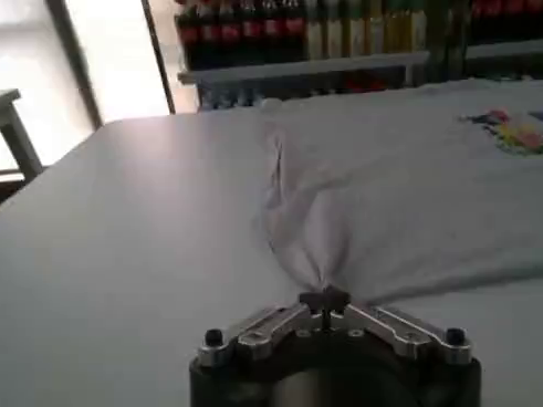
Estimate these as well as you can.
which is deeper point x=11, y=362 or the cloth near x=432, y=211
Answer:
the cloth near x=432, y=211
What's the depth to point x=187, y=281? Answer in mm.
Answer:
255 mm
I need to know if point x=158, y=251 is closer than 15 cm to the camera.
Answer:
nope
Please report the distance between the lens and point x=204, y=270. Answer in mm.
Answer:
264 mm
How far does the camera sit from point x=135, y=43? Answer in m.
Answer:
1.884 m
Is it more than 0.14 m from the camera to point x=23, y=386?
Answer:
yep
